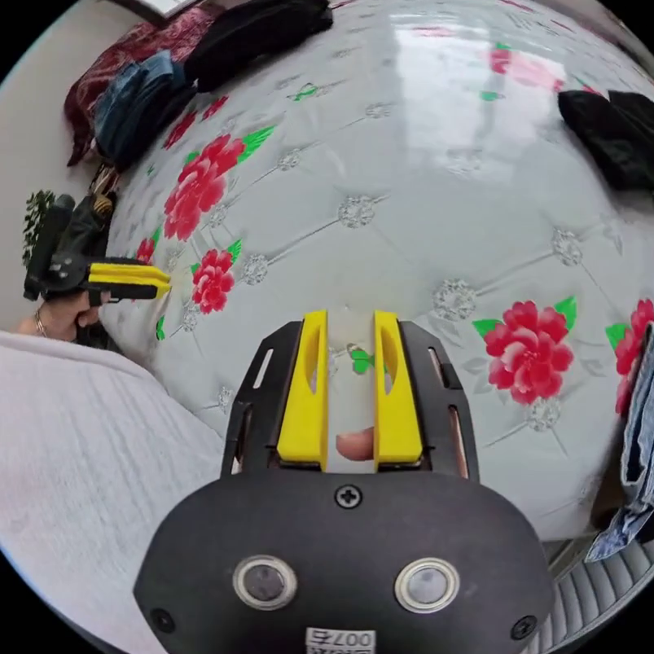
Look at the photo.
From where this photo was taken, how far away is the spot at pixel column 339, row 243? 17.2 cm
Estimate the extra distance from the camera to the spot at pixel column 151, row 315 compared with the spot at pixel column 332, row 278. 11.1 cm
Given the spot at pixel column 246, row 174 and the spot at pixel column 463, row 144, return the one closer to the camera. the spot at pixel column 463, row 144
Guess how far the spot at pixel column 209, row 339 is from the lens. 22.2 cm
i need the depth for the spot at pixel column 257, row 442 6.4 cm
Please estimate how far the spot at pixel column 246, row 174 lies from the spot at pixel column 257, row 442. 27.4 cm
